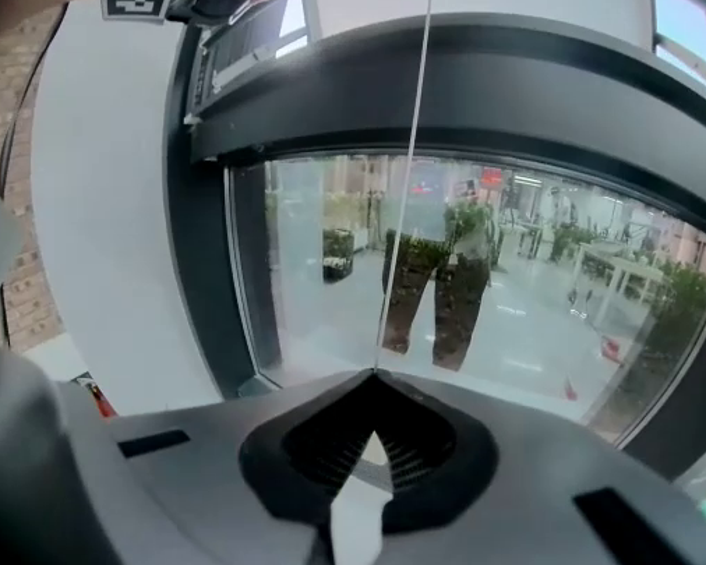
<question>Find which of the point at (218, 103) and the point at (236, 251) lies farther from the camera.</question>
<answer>the point at (236, 251)</answer>
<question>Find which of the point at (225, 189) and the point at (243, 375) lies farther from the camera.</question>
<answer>the point at (243, 375)</answer>
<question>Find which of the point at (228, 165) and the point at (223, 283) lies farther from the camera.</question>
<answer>the point at (223, 283)</answer>
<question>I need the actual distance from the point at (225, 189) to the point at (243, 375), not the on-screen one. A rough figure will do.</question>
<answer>501 mm</answer>
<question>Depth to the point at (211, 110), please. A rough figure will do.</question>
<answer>237 mm</answer>
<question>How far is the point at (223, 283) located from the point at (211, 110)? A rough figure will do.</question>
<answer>353 mm</answer>
